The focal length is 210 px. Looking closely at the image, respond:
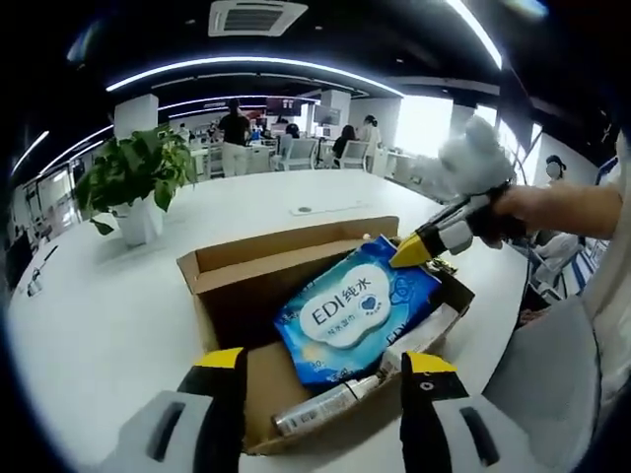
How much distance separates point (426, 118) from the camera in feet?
12.021

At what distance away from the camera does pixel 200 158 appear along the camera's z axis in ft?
8.144

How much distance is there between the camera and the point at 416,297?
19.9 cm

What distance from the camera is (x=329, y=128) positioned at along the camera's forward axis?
3.288 m

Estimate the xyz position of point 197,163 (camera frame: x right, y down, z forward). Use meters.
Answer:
(-2.027, -1.499, 2.598)

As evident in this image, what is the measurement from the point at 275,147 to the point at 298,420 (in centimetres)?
325.9

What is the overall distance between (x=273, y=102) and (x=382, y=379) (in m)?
3.405

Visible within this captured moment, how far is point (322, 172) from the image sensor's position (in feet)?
3.598

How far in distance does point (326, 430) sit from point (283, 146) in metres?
2.864

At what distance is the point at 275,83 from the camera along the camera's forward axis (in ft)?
13.482

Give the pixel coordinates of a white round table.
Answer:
(119,296)

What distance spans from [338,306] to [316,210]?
443 mm

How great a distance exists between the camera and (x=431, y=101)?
11.099 ft

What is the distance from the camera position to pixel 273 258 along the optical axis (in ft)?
1.131

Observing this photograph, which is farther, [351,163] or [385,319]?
[351,163]

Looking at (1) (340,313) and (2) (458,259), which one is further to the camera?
(2) (458,259)

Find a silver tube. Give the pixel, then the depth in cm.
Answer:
(320, 405), 15.6 cm

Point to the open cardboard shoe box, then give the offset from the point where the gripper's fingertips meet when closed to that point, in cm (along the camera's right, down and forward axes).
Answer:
(296,251), offset (-5.1, -6.1, 25.6)

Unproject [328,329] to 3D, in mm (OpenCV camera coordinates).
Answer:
(4, 75, 209)

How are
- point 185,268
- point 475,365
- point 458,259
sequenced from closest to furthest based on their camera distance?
point 185,268 < point 475,365 < point 458,259

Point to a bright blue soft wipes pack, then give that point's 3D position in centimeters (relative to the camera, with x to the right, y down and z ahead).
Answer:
[356,307], at (3.3, 5.3, 21.4)
